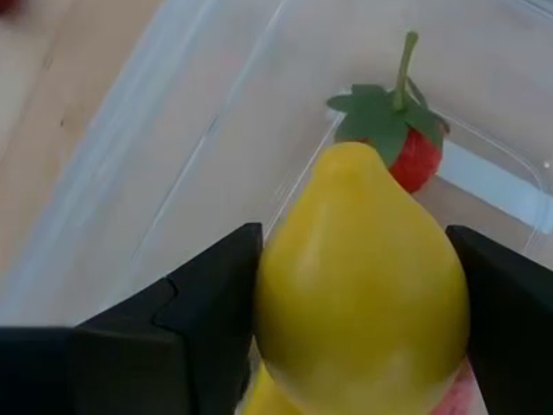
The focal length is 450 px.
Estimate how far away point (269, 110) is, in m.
0.16
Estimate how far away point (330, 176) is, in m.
0.09
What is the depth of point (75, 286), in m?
0.16
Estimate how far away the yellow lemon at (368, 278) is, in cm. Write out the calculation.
Real span: about 3.9 cm
Edge pixels: (256, 278), (464, 278)
Apparent span = 464 - 256 = 208 px
Distance = focal length * real span / apparent span = 450 * 3.9 / 208 = 8.4 cm
